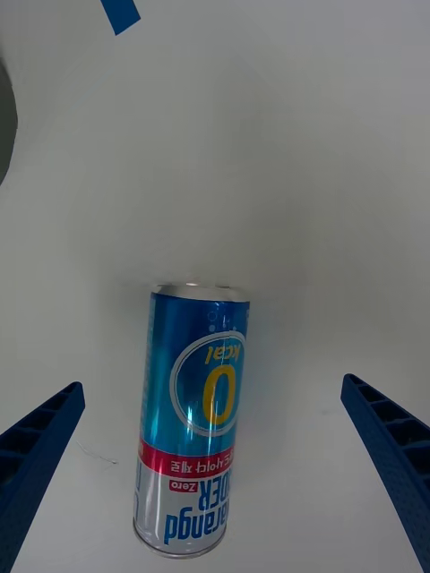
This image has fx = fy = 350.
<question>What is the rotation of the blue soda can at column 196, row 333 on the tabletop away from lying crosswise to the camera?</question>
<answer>85°.</answer>
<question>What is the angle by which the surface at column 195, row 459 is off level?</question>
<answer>25°.</answer>
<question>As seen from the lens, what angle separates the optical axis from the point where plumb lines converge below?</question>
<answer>13°.</answer>
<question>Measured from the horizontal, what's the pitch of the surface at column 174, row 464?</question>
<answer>3°.</answer>
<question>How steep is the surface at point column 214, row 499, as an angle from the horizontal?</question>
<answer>54°.</answer>
